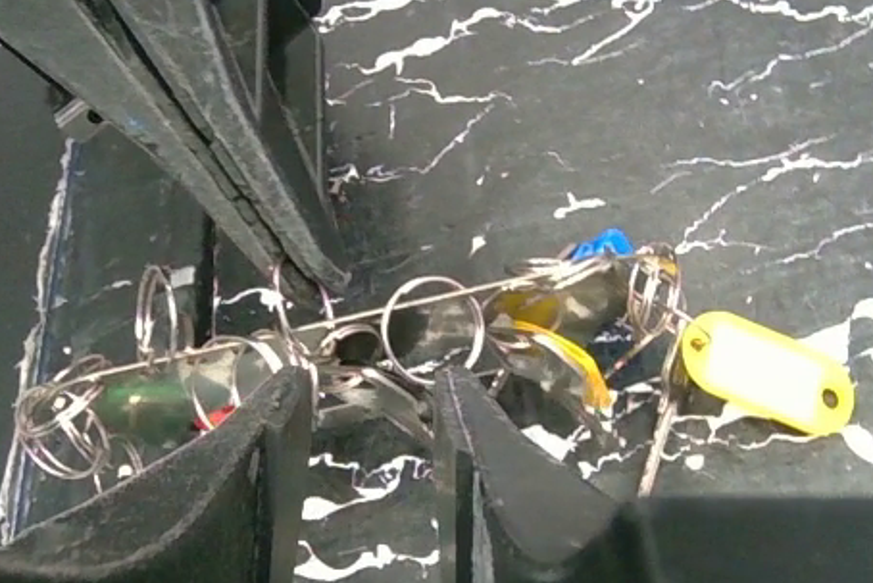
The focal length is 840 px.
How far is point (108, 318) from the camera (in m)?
0.313
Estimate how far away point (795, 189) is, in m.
0.253
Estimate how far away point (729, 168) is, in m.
0.263
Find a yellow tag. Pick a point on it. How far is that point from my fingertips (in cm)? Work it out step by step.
Where the fingertips would meet: pixel (366, 382), depth ≈ 14.9 cm
Yellow tag: pixel (747, 362), depth ≈ 21.1 cm
Forward = object depth - fingertip depth = 21.1 - 14.9 = 6.2 cm
Right of the fingertips ≈ 9.3 cm
Down from the fingertips ≈ 0.2 cm
Total distance = sqrt(forward^2 + right^2 + down^2) = sqrt(6.2^2 + 9.3^2 + 0.2^2) = 11.2 cm
